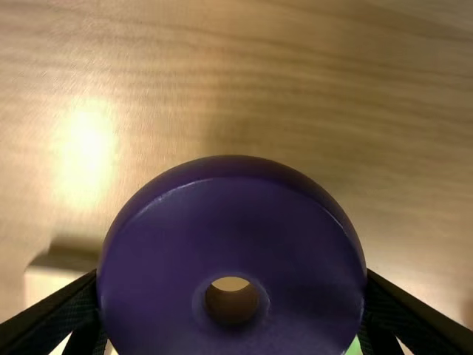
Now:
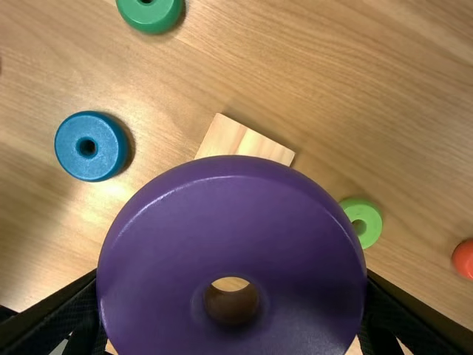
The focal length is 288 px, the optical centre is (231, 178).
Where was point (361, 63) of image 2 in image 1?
[262, 98]
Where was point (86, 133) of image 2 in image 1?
out of view
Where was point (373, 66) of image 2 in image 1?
[289, 96]
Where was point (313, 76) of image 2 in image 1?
[177, 148]
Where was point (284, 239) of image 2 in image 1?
moved
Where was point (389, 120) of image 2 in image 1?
[344, 183]
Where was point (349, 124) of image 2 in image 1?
hidden
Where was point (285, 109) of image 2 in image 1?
hidden
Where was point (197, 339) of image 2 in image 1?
moved
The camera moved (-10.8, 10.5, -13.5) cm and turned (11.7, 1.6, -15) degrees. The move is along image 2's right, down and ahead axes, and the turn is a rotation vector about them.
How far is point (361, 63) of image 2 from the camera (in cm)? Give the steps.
Same point in image 1: (262, 98)
Lens distortion: small
With the camera's turn undone = (262, 98) rotated by (-11.7, -1.6, 15) degrees = (265, 167)
Shift in y = 167 − 63 = 104 px
Pixels from centre = 167 − 178 = -11 px
Depth = (focal length × move down − pixels from centre × move ahead) / shift = (288 × 10.5 − (-11) × (-13.5)) / 104 = (3024 − 148.5) / 104 = 2875.5 / 104 = 27.6 cm
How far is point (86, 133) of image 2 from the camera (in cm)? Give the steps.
Same point in image 1: out of view, so can't triangulate
Depth ≈ 26.5 cm
